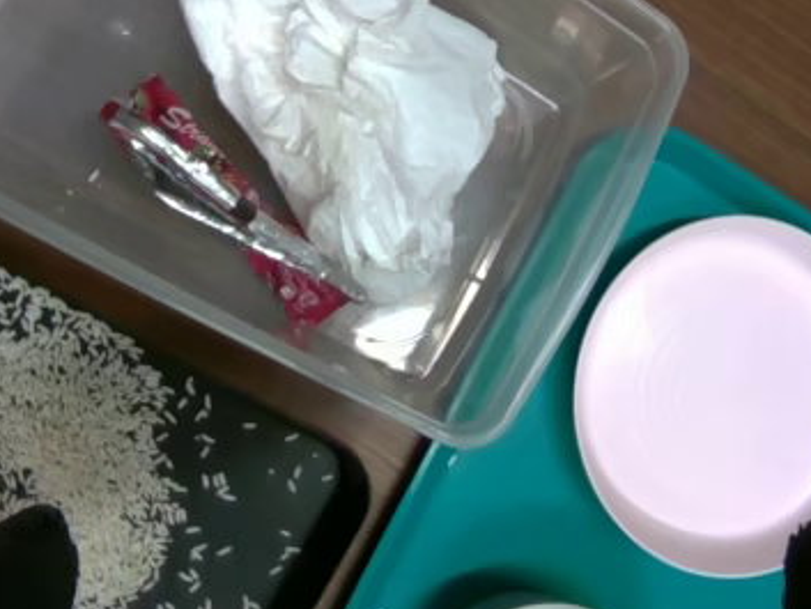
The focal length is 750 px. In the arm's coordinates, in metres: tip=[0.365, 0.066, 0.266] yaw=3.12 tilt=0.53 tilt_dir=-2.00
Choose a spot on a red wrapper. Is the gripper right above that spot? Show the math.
Red wrapper: at (311, 297)
Where the gripper would land: (323, 391)
Gap right in the image ≈ -0.001 m
Gap up in the image ≈ 0.034 m
Image right, in the arm's axes = (cos(yaw), sin(yaw)) = (cos(3.12), sin(3.12)) = (-1.000, 0.022)
Image up, in the arm's axes = (-sin(yaw), cos(yaw)) = (-0.022, -1.000)
Move = gap right × image right + gap up × image up = -0.001 × (-1.000, 0.022) + 0.034 × (-0.022, -1.000) = (0.000, -0.034) m
New position = tip + move = (0.365, 0.066) + (0.000, -0.034) = (0.365, 0.032) m
Length of the move = √(0.000² + (-0.034)²) = 0.034 m
Lined up (within 0.02 m)? 0.034 ≥ 0.02, so no
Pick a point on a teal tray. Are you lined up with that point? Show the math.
Teal tray: at (501, 527)
Where the gripper would land: (323, 391)
Gap right in the image ≈ 0.097 m
Gap up in the image ≈ -0.081 m
Image right, in the arm's axes = (cos(yaw), sin(yaw)) = (cos(3.12), sin(3.12)) = (-1.000, 0.022)
Image up, in the arm's axes = (-sin(yaw), cos(yaw)) = (-0.022, -1.000)
Move = gap right × image right + gap up × image up = 0.097 × (-1.000, 0.022) + (-0.081) × (-0.022, -1.000) = (-0.095, 0.083) m
New position = tip + move = (0.365, 0.066) + (-0.095, 0.083) = (0.270, 0.149) m
Length of the move = √((-0.095)² + 0.083²) = 0.126 m
Lined up (within 0.02 m)? 0.126 ≥ 0.02, so no
